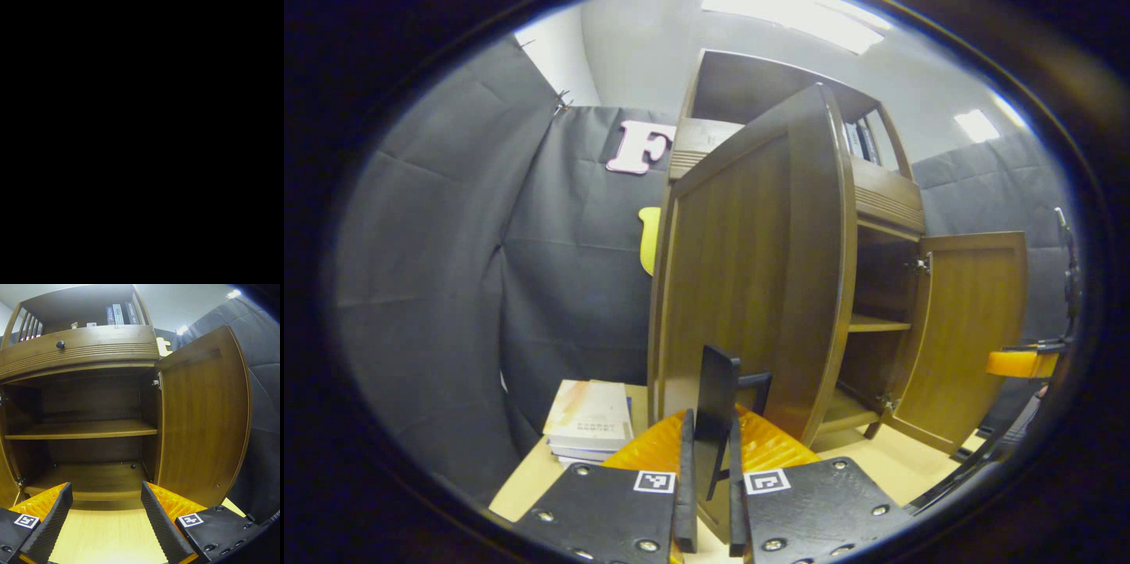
Query: Would you say pixel [100, 407] lies more than 65 in from where the camera is?
Result: no
Query: Would you say the shoe cabinet at [82, 395] lies more than 20 in from where the camera is?
Result: yes
Query: Would you say pixel [206, 453] lies more than 17 in from where the camera is?
Result: no
